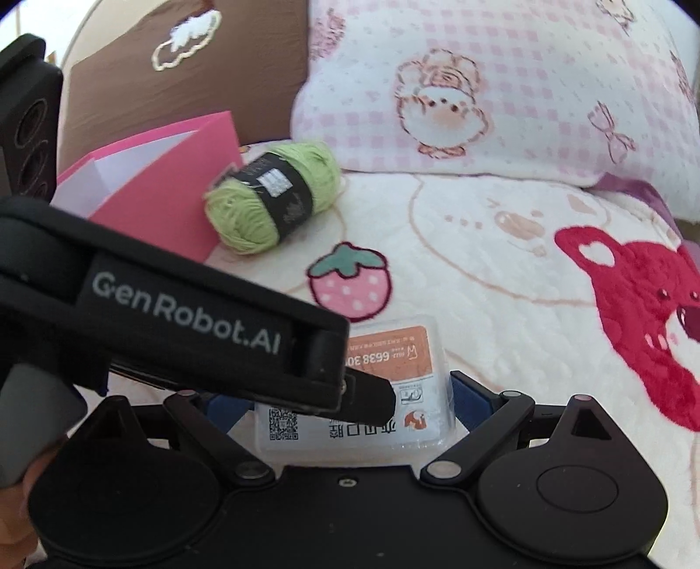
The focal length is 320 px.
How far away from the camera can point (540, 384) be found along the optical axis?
0.16m

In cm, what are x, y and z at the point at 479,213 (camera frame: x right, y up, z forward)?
(12.3, 8.3, 27.6)

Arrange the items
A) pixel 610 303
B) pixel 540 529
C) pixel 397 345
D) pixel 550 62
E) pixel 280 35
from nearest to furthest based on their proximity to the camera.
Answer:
pixel 540 529 → pixel 397 345 → pixel 610 303 → pixel 550 62 → pixel 280 35

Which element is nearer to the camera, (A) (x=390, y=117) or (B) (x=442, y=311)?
(B) (x=442, y=311)

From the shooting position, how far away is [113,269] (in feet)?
0.13

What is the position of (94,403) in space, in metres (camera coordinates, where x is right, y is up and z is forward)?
(-0.191, -0.076, 0.183)

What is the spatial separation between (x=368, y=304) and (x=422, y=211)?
12.0 centimetres

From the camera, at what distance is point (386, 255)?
252mm

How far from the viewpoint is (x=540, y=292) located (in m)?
0.20

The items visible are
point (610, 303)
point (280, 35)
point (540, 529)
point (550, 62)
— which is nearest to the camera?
point (540, 529)

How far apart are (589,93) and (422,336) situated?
0.39 meters

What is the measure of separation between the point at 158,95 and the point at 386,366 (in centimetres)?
56.4

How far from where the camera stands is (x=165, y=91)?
389 millimetres

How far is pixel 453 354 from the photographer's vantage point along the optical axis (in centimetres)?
18.5

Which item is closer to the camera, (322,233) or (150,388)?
(150,388)

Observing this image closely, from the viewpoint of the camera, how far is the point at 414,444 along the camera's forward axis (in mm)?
107

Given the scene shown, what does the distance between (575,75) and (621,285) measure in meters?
0.27

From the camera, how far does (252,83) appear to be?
0.39 m

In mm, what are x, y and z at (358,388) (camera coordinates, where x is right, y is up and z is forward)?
(4, -27, 99)

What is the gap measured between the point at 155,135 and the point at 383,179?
28.2 cm

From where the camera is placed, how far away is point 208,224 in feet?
0.93

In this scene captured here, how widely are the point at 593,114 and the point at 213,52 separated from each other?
52.4 cm

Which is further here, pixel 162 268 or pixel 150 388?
pixel 150 388
